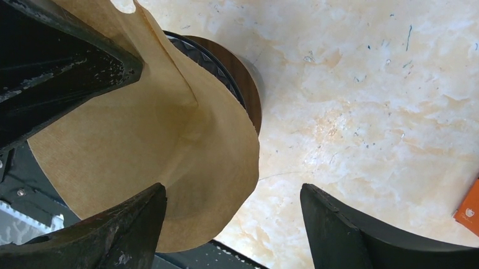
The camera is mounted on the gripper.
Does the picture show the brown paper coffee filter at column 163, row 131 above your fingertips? yep
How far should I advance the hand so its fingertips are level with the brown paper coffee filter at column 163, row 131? 27 mm
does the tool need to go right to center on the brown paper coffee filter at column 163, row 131 nope
